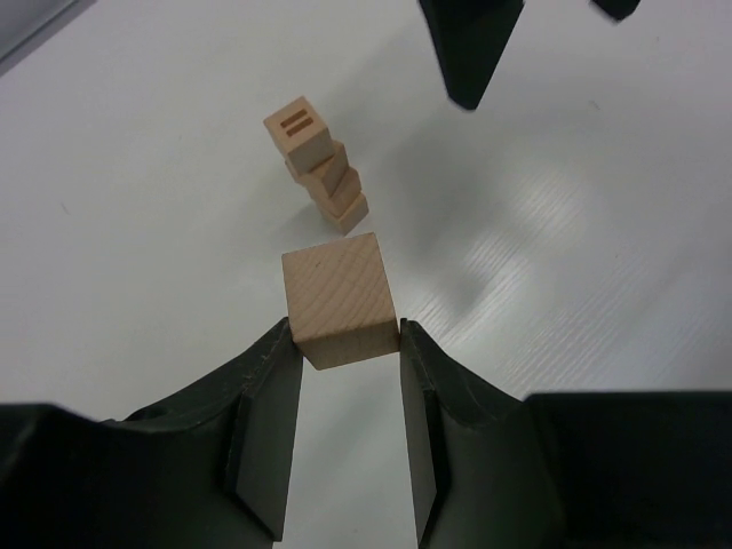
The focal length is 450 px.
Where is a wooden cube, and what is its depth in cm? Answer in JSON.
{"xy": [341, 313], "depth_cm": 12.4}
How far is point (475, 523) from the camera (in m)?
0.061
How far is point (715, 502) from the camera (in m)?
0.029
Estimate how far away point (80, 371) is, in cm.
36.4
